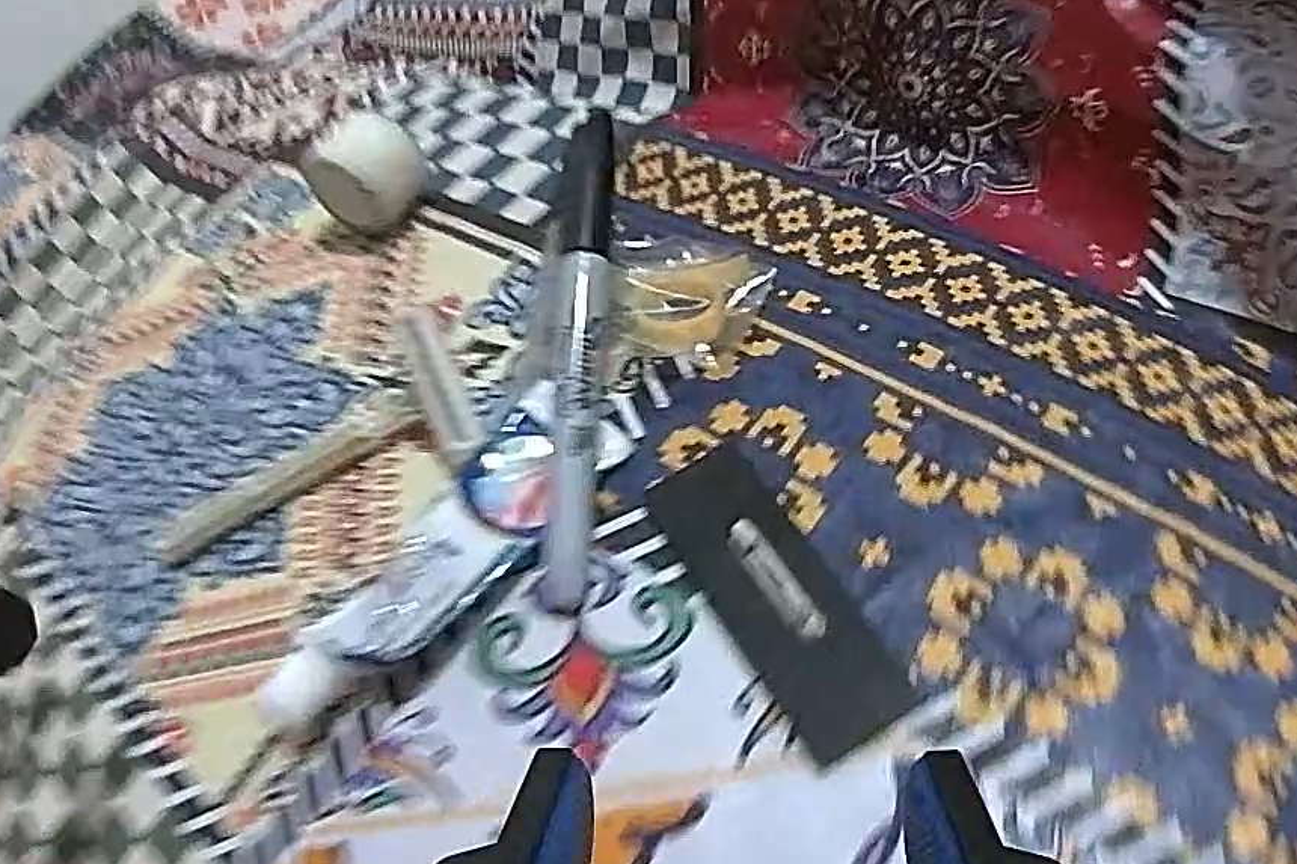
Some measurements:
Q1. To grasp the black card at pixel (760, 576), what opening width is needed in cm?
A1. 2.5 centimetres

